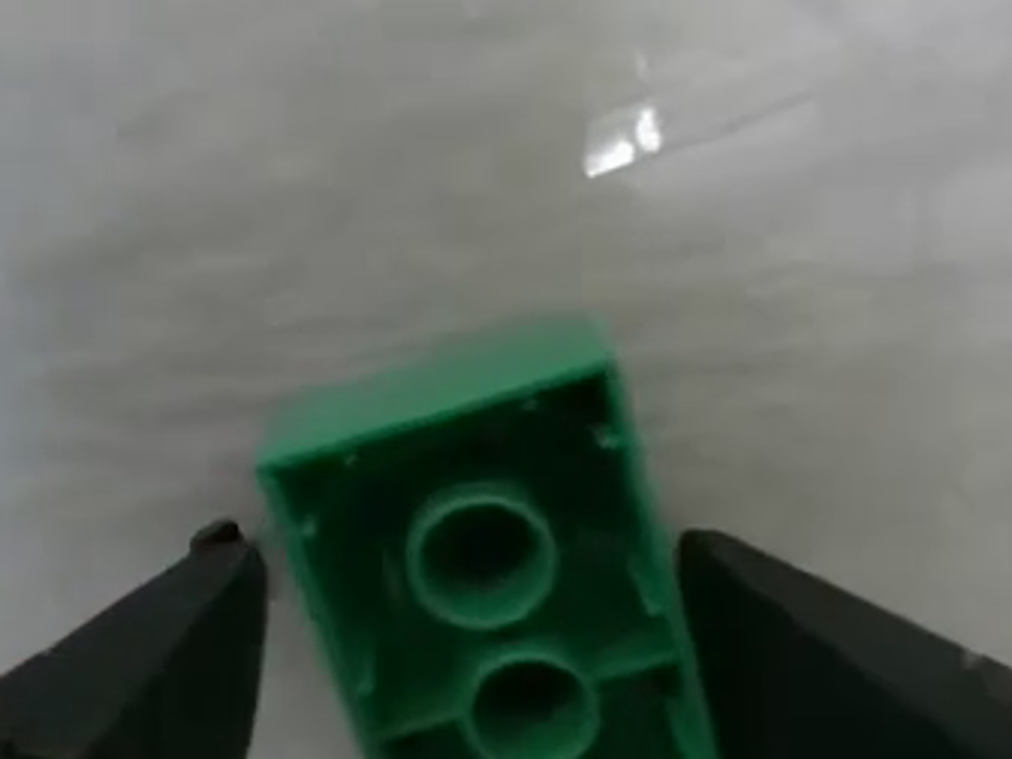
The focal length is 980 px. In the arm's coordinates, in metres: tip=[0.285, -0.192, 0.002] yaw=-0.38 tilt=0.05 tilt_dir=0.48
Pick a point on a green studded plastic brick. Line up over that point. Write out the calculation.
Green studded plastic brick: pixel (453, 471)
Where the gripper would land: (481, 570)
Error right in the picture: about -0.005 m
Error up in the picture: about 0.018 m
Picture right, in the arm's axes = (cos(yaw), sin(yaw)) = (cos(-0.38), sin(-0.38)) = (0.929, -0.371)
Picture up, in the arm's axes = (-sin(yaw), cos(yaw)) = (0.371, 0.929)
Move = error right * picture right + error up * picture up = -0.005 * (0.929, -0.371) + 0.018 * (0.371, 0.929) = (0.002, 0.019) m
Goal = tip + move = (0.285, -0.192) + (0.002, 0.019) = (0.287, -0.173) m
Length of the move = sqrt(0.002^2 + 0.019^2) = 0.019 m
Lined up before the move (within 0.02 m)? 0.019 < 0.02, so yes
